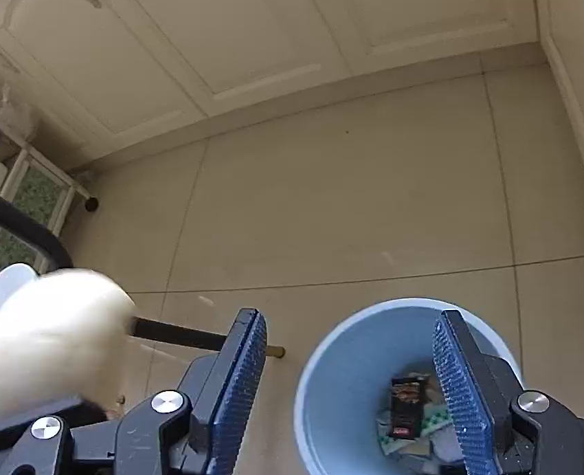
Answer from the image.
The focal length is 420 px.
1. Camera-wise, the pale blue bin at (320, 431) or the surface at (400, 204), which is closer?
The pale blue bin at (320, 431) is the nearer one.
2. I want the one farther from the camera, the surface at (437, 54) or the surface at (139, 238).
The surface at (139, 238) is the more distant one.
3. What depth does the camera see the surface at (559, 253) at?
Somewhere near 22.9 inches.
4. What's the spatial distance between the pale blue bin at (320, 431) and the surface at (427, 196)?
Roughly 19.1 inches.
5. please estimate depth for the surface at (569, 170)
24.7 inches, roughly.
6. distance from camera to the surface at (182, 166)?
45.4 inches.
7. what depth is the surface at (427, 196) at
Its depth is about 29.5 inches.
